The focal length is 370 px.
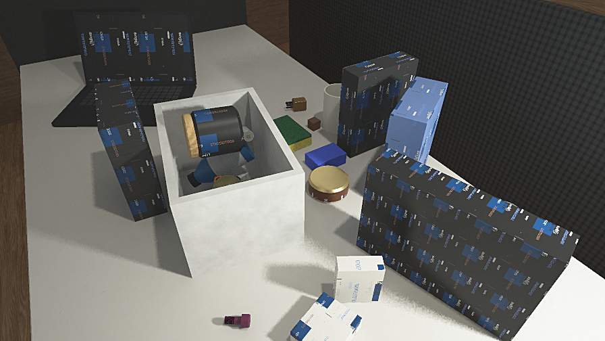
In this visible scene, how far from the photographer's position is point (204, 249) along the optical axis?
23.36 inches

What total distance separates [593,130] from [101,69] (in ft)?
4.176

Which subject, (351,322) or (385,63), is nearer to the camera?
(351,322)

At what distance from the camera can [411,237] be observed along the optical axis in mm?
571

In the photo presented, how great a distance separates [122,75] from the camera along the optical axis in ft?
3.703

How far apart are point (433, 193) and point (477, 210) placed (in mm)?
57

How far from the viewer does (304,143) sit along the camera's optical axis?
35.44 inches

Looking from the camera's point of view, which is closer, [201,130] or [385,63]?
[201,130]

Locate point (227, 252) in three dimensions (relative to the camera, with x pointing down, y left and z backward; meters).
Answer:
(0.136, 0.123, -0.618)

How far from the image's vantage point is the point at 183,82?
1.139 meters

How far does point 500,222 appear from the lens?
18.50 inches

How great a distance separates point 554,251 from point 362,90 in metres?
0.458

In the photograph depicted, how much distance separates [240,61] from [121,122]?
0.757 m

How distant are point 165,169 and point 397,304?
41.8 centimetres

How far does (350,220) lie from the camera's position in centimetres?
72.6

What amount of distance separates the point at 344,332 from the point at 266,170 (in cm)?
37.1

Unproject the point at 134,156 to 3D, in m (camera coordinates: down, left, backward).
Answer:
(-0.024, 0.288, -0.640)

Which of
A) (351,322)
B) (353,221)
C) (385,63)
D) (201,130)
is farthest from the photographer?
(385,63)

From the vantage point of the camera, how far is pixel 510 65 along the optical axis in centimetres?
88.0

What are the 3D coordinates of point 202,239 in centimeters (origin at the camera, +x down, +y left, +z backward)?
(10.6, 15.5, -57.8)

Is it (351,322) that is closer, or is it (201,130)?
(351,322)

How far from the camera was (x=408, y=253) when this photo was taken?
59.3 centimetres

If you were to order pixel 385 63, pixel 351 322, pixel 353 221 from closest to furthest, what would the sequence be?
pixel 351 322
pixel 353 221
pixel 385 63
